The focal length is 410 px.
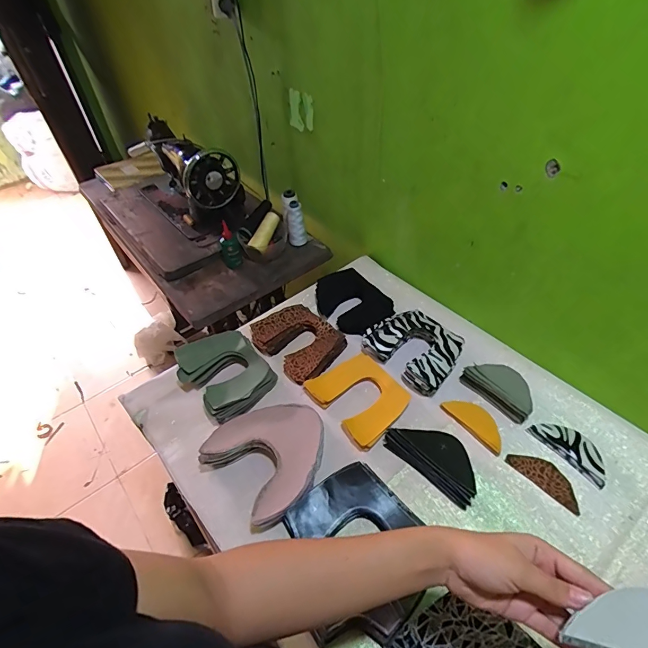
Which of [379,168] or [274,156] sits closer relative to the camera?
[379,168]

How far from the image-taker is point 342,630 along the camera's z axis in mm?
475

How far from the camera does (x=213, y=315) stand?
915 millimetres

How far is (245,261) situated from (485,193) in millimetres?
584

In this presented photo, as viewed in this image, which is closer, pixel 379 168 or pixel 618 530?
pixel 618 530

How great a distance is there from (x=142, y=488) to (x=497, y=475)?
1.262 meters

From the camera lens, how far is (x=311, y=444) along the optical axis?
610mm

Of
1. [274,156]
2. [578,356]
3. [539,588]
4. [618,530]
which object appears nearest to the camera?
[539,588]

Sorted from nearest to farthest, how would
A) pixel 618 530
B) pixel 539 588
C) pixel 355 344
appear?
pixel 539 588 < pixel 618 530 < pixel 355 344

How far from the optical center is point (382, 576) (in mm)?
346

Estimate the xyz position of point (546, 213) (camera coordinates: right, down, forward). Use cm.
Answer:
(32.8, -16.3, 59.9)

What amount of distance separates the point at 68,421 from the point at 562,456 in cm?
176.6

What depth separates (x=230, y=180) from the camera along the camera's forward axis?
1016mm

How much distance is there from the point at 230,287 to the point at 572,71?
72.4 cm

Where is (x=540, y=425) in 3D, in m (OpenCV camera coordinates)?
(0.342, 0.160, 0.643)

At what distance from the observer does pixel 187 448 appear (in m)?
0.681

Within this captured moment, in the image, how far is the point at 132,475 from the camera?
1.453 meters

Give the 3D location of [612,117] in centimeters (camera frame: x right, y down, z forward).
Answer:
(34.5, -24.7, 48.7)

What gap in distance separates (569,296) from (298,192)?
0.750 m

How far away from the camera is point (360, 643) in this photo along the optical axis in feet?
1.563

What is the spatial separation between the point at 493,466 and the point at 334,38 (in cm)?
83.1

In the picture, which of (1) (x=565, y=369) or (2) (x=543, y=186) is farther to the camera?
(1) (x=565, y=369)

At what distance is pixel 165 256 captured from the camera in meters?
1.036
